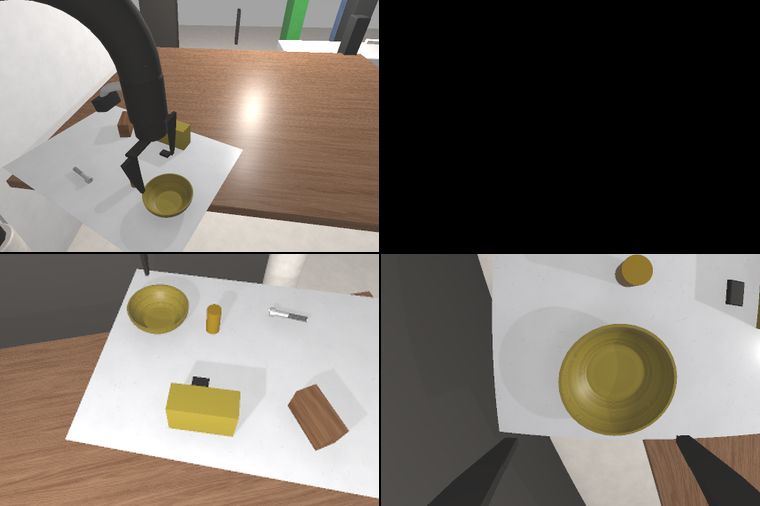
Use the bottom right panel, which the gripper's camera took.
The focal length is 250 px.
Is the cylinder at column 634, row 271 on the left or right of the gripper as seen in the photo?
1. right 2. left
1. right
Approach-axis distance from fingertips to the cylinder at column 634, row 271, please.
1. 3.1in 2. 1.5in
1. 3.1in
